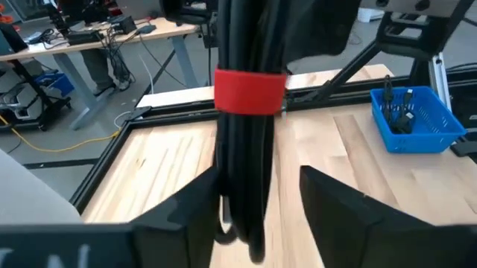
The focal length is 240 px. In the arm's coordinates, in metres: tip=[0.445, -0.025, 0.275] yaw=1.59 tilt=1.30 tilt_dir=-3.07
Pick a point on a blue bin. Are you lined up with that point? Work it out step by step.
Blue bin: at (429, 140)
Where the gripper would land if lowered vertically: (262, 178)
Error right in the picture: about 0.279 m
Error up in the picture: about 0.251 m
Picture right, in the arm's axes = (cos(yaw), sin(yaw)) = (cos(1.59), sin(1.59)) = (-0.019, 1.000)
Picture up, in the arm's axes = (-sin(yaw), cos(yaw)) = (-1.000, -0.019)
Move = error right * picture right + error up * picture up = 0.279 * (-0.019, 1.000) + 0.251 * (-1.000, -0.019) = (-0.256, 0.274) m
Goal = tip + move = (0.445, -0.025) + (-0.256, 0.274) = (0.189, 0.249) m
Length of the move = sqrt((-0.256)^2 + 0.274^2) = 0.375 m
Lined up (within 0.02 m)? 0.375 >= 0.02, so no
